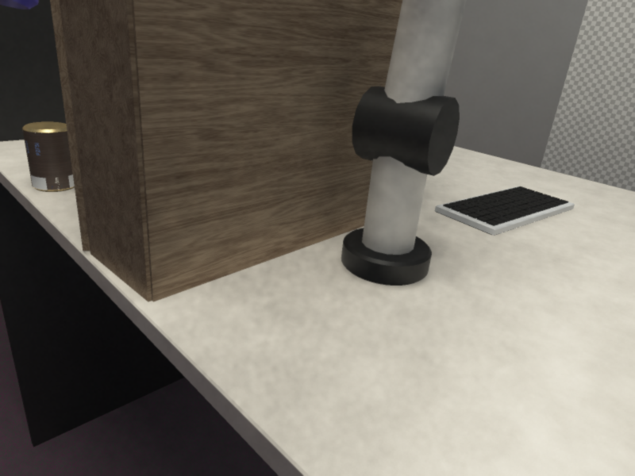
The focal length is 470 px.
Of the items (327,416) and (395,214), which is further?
(395,214)

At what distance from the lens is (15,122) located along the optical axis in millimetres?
1102

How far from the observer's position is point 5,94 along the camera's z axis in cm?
107.0

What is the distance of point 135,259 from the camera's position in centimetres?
53.2

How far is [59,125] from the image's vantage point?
0.82 metres

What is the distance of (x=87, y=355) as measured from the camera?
1448 millimetres

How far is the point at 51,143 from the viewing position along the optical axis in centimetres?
79.3

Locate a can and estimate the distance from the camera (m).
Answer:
(48, 156), 0.798 m

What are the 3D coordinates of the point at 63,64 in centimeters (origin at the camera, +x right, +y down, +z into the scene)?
(-29.0, -19.9, 53.6)

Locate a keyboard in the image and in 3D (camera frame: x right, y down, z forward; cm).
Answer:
[504, 209], at (36.1, -5.4, 90.3)

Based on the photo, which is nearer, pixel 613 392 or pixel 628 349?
pixel 613 392

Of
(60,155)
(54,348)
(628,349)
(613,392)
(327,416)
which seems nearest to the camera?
(327,416)

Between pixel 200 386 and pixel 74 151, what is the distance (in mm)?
338

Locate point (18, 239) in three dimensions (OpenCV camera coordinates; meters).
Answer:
(-0.764, 0.003, 1.196)

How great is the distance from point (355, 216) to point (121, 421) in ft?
4.04

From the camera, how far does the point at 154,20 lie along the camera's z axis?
431 mm

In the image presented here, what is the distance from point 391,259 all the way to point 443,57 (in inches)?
9.93

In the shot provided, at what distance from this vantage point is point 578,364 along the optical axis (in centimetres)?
49.8

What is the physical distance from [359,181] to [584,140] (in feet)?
3.77
